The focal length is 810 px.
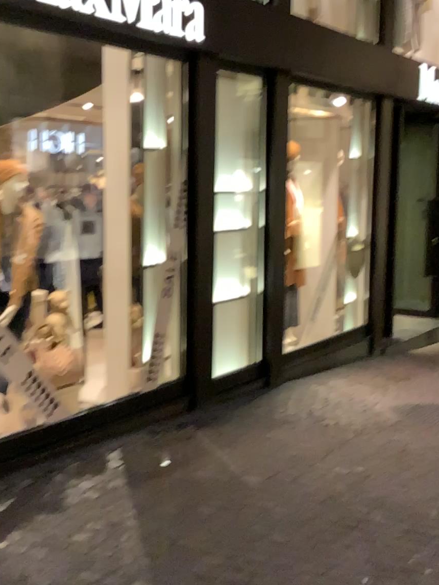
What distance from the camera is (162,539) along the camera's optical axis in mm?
3529

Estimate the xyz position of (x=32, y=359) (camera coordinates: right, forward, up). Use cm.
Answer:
(-104, 456, -37)

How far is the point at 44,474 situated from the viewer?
426 centimetres

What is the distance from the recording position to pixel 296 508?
395 centimetres

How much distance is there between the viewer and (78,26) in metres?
4.39

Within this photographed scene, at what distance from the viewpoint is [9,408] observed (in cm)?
447

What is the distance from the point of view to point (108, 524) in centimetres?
366

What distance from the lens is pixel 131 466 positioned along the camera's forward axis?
445cm

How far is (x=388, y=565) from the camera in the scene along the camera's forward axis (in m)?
3.36

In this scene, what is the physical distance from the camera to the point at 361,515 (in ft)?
12.7
